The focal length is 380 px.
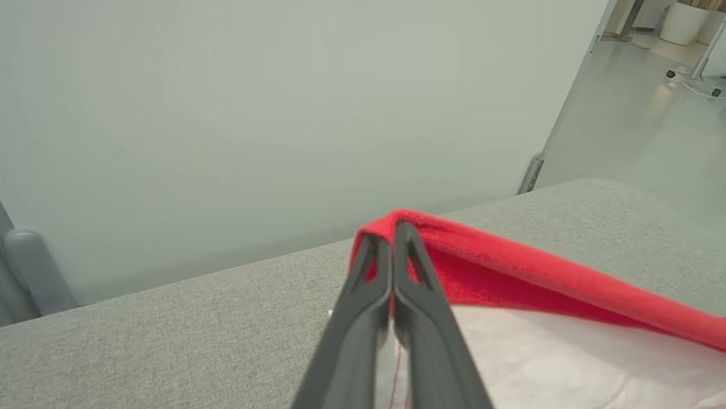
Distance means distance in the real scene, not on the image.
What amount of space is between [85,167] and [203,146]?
0.127 m

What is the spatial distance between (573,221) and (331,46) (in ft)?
1.166

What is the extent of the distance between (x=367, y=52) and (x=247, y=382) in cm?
41.8

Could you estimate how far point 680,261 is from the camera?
376 mm

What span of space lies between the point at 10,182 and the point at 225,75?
253 mm

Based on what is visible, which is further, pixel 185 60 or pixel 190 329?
pixel 185 60

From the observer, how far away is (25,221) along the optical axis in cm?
42.3

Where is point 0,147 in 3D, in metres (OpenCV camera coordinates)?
(-0.363, -0.058, 0.372)

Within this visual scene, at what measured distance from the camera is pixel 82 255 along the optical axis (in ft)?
1.565

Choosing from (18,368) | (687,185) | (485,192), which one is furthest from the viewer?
(687,185)

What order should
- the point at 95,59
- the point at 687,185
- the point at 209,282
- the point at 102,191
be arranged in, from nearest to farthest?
the point at 209,282
the point at 95,59
the point at 102,191
the point at 687,185

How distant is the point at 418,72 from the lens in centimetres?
54.6

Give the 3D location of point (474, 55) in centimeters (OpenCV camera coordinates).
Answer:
(17.1, -22.8, 57.0)

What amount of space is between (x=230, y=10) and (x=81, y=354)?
0.345 meters

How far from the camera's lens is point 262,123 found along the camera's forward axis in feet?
1.602

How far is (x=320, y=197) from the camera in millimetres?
596

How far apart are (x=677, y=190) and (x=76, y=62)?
1639 millimetres

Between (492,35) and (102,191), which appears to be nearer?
(102,191)

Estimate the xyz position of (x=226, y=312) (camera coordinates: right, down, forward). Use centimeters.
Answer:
(-9.5, 7.5, 26.1)

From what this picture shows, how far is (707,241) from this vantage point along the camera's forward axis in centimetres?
41.7

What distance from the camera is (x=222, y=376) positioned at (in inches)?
8.56

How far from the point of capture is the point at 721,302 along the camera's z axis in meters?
0.329

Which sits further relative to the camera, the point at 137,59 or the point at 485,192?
the point at 485,192
